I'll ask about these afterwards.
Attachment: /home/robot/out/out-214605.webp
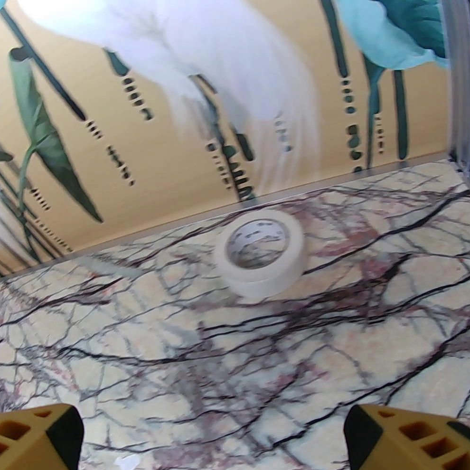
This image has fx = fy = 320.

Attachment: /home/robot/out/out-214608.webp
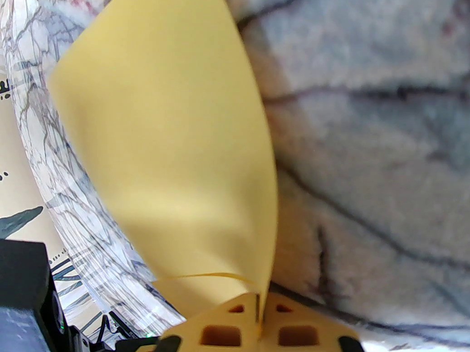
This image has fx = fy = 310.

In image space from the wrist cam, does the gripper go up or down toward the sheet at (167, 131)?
It has to go up to point at the sheet at (167, 131).
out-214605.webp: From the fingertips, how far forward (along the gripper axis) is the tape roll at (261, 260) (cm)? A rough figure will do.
Something like 29 centimeters.
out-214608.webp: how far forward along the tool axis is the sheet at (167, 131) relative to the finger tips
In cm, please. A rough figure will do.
3 centimeters in the pointing direction.
